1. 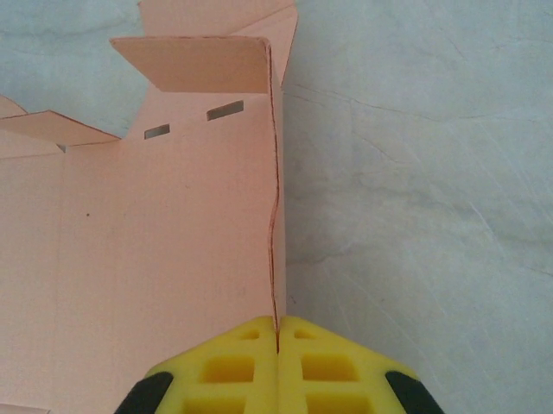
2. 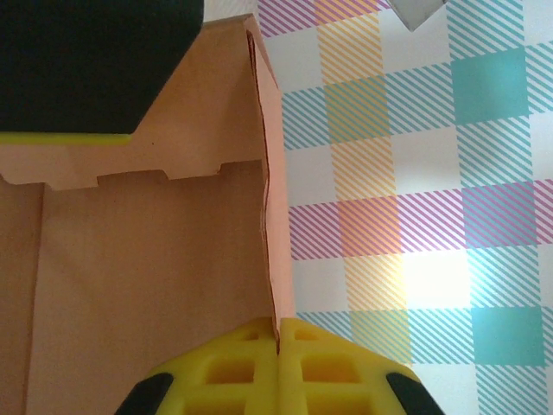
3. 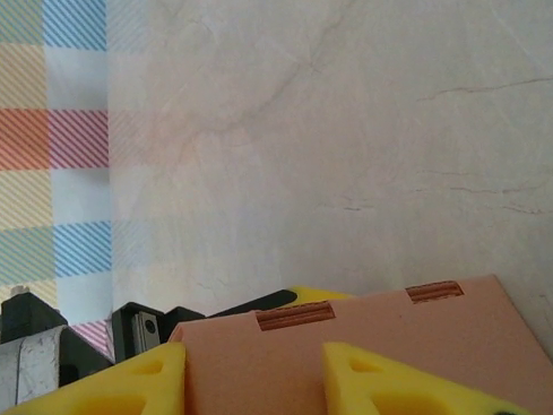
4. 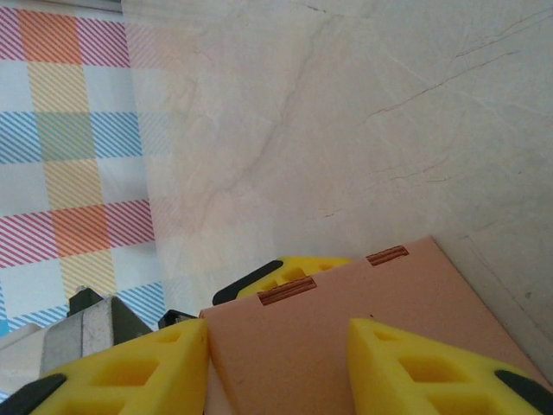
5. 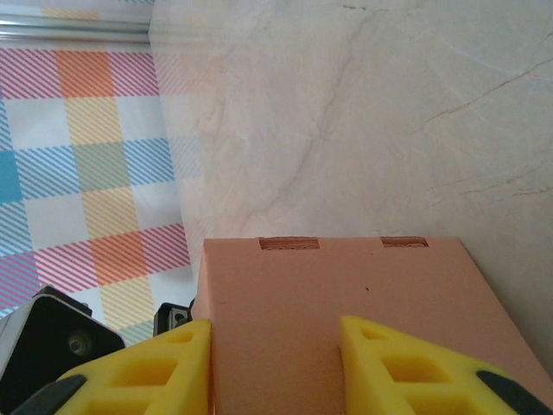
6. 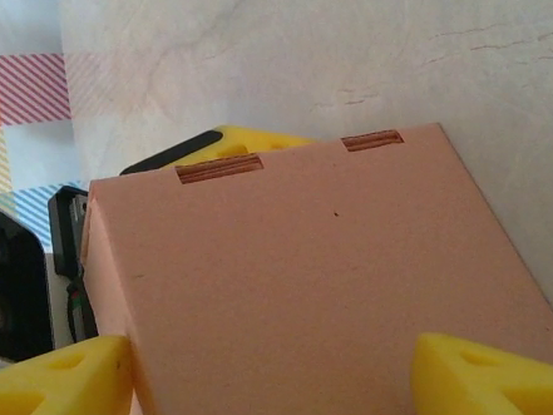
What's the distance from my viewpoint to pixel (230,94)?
24.8 cm
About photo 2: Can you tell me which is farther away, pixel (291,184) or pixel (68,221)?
pixel (291,184)
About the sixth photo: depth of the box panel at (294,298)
10.4 cm
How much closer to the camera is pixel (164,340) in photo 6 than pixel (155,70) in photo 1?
2.0 cm
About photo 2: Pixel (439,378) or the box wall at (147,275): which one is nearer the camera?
the box wall at (147,275)
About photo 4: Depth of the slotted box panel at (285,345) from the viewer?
9.9 cm
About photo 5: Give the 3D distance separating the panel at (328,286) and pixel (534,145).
7.8 cm
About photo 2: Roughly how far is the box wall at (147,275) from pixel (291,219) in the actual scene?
40.4 cm
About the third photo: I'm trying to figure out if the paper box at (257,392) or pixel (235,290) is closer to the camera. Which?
the paper box at (257,392)
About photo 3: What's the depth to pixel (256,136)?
25.9 cm
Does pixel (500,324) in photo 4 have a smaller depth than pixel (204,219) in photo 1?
yes
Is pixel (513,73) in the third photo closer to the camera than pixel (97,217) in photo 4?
yes
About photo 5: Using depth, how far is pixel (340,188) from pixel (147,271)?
56.0 cm
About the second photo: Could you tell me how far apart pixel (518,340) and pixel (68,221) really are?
58.5 cm
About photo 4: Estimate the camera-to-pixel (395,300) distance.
12.0 cm
